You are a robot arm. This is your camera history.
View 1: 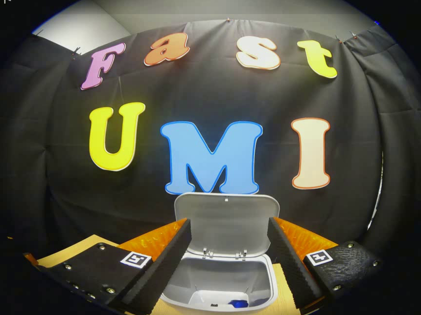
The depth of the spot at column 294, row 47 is 45.4 cm.
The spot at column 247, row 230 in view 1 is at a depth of 26.3 cm.
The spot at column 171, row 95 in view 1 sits 51.7 cm from the camera.
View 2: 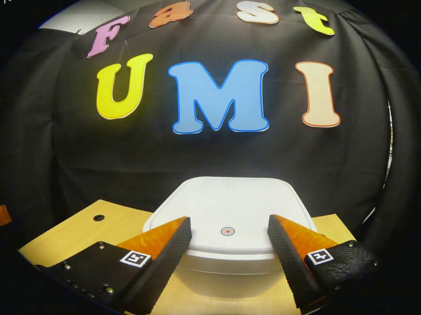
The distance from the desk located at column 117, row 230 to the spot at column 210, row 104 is 61.7 cm.
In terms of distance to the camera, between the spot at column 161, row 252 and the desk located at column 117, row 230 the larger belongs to the desk located at column 117, row 230.
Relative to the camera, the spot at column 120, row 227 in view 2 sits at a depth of 46.8 cm.
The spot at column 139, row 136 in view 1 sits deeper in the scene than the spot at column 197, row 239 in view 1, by 25.6 cm.
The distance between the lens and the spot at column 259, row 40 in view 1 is 46.7 cm.
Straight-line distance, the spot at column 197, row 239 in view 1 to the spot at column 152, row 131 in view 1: 42.7 cm.
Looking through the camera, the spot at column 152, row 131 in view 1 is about 52.9 cm away.
